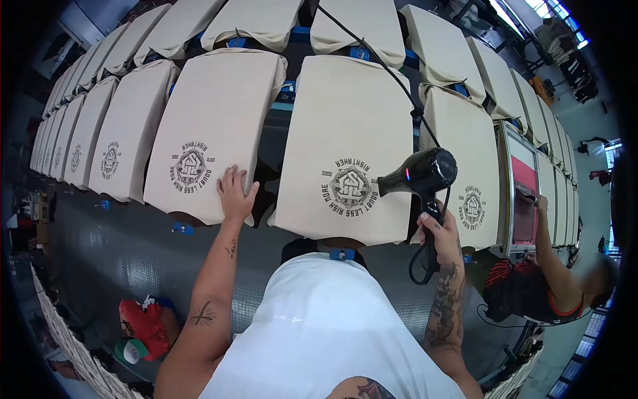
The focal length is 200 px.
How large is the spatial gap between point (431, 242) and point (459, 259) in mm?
73

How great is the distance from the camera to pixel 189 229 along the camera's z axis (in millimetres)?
558

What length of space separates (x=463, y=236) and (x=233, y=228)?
76.6cm

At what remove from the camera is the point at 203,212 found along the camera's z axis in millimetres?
566

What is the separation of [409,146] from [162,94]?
3.243 ft

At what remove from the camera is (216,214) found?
574 millimetres

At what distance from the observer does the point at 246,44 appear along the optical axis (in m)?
0.614

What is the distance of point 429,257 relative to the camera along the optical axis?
363 millimetres

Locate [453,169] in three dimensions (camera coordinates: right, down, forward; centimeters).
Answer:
(24.7, -5.5, 30.5)

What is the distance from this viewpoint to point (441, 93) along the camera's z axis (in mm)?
639

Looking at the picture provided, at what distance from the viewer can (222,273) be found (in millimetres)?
386

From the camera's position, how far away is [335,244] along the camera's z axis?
59.5 centimetres

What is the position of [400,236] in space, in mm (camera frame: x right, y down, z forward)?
(265, 111, 598)

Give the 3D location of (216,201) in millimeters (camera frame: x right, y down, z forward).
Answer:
(-299, 2, 563)

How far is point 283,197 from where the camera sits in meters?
0.572
